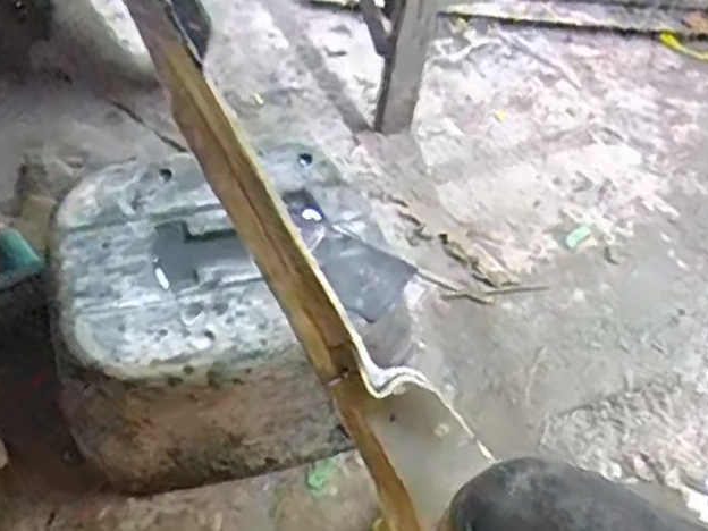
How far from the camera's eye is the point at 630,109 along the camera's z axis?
3.655 feet

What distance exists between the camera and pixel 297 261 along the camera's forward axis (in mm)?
496

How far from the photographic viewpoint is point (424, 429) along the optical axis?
0.552 meters

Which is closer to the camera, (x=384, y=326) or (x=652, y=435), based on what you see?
(x=384, y=326)

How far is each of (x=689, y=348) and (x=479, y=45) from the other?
519 mm

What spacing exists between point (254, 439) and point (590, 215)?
1.632 ft

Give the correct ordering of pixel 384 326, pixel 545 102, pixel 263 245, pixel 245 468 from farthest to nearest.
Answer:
pixel 545 102 > pixel 245 468 > pixel 384 326 > pixel 263 245

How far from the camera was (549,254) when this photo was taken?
95.5 cm

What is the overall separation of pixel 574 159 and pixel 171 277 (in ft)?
1.901

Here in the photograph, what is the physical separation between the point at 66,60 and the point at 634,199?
0.707 m

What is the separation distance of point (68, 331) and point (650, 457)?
557 mm

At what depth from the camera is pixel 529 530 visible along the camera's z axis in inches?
17.22

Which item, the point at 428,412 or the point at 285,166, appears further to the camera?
the point at 285,166

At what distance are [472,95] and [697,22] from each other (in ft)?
1.215

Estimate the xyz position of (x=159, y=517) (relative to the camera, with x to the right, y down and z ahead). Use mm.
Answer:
(-177, 230, 757)

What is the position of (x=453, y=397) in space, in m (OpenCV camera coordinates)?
(0.102, 0.136, 0.860)

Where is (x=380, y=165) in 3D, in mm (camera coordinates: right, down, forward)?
(33, -124, 1031)

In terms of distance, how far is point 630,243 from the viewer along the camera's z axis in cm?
98.2

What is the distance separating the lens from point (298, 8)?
1214mm

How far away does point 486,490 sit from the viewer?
0.462 m

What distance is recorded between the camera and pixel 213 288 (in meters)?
0.684

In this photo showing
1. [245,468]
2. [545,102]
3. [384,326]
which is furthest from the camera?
[545,102]
